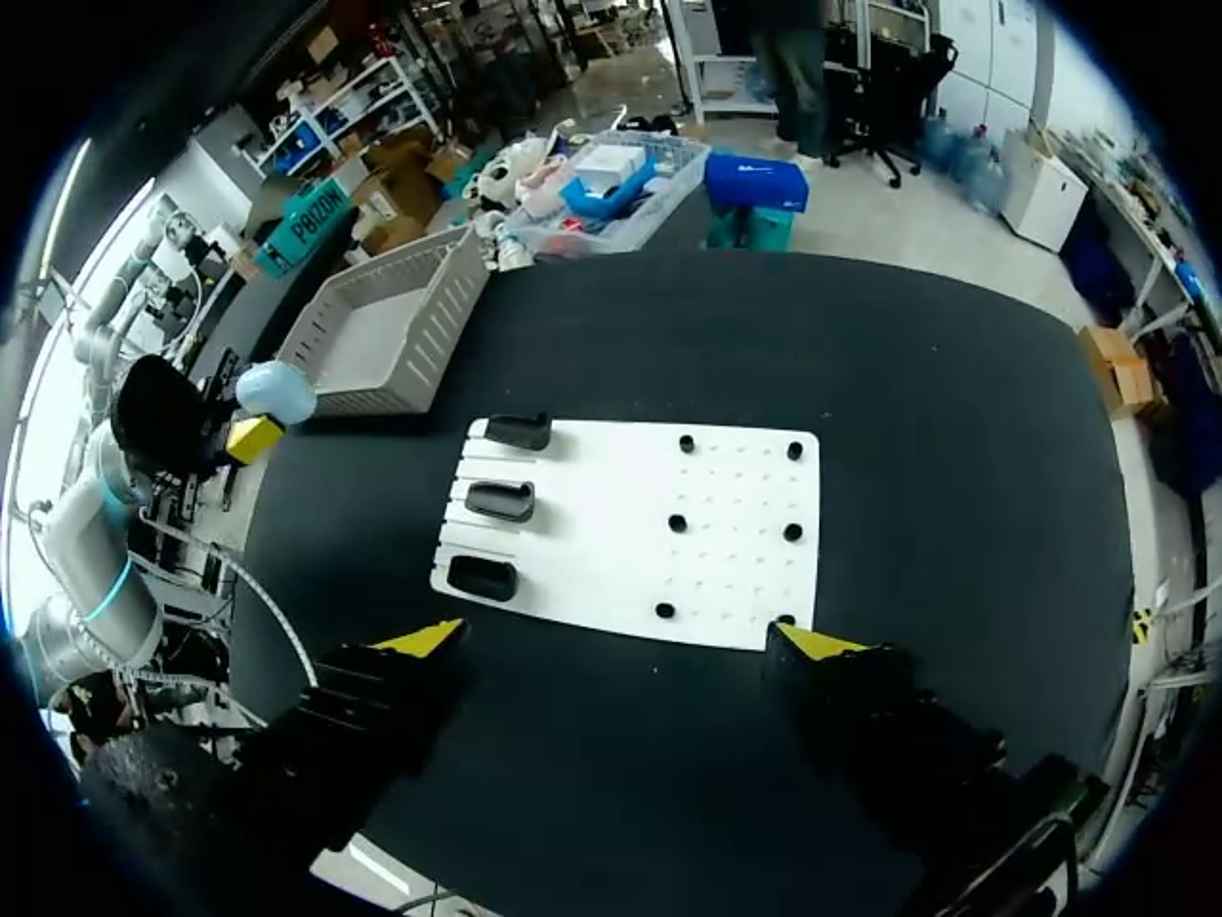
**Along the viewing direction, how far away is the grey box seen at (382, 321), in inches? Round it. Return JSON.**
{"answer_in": 20}

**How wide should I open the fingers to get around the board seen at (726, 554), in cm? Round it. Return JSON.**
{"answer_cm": 16}

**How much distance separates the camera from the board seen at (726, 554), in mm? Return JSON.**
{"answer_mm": 266}

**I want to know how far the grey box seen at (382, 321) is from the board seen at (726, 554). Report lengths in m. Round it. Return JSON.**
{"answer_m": 0.57}

